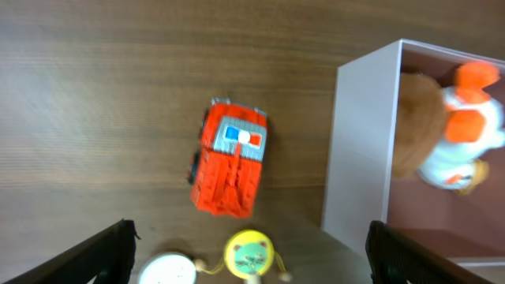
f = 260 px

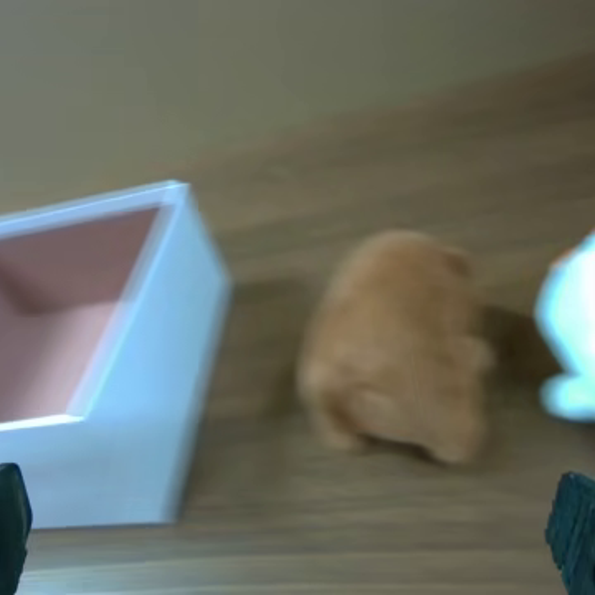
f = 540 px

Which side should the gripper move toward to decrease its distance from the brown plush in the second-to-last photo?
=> right
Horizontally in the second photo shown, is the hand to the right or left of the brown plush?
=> left
